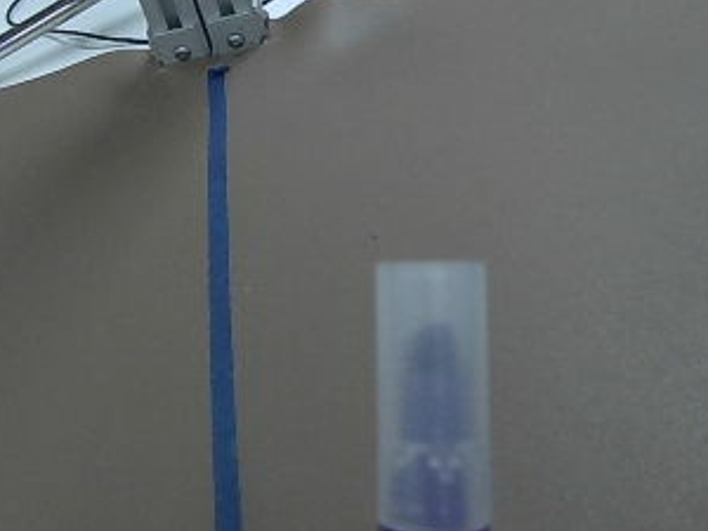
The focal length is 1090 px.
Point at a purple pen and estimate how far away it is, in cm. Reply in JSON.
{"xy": [433, 348], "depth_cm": 13.7}
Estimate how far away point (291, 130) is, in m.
0.58
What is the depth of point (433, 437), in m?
0.14
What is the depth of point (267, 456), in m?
0.41
